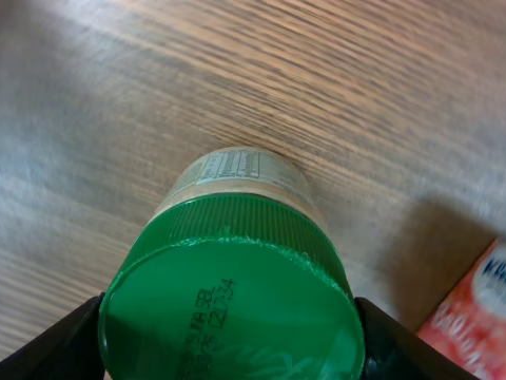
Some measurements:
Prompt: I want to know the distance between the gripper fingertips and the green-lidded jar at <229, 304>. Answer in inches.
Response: roughly 0.8 in

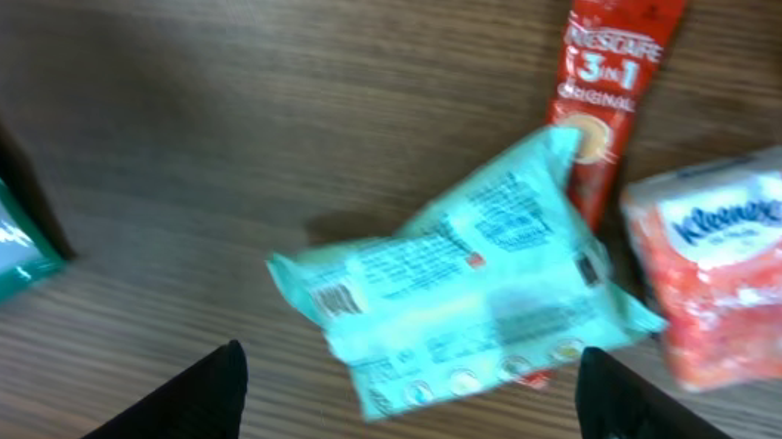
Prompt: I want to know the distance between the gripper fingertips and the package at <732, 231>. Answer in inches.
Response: roughly 4.6 in

